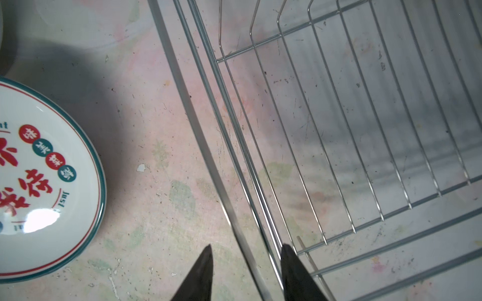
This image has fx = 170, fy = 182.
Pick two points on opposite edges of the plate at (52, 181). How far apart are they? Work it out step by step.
Real span ≈ 18.8 cm
Edges: (53, 102), (53, 271)
Span in pixels = 271 − 102 = 169 px
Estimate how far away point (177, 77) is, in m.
0.21
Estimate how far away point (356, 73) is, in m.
0.19
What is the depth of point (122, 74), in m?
0.21
